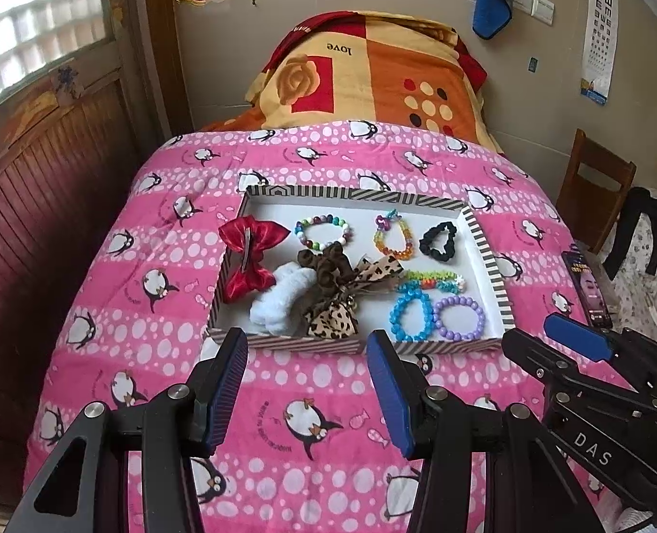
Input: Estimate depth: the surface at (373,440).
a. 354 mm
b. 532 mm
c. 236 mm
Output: c. 236 mm
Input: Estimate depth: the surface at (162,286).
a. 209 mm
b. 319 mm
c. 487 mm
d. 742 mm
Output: b. 319 mm
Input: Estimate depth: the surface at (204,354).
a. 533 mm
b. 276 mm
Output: b. 276 mm
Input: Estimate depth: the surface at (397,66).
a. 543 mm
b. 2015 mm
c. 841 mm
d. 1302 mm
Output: a. 543 mm
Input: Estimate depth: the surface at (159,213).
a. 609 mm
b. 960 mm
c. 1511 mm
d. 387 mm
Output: d. 387 mm
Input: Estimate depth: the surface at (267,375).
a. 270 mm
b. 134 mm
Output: a. 270 mm
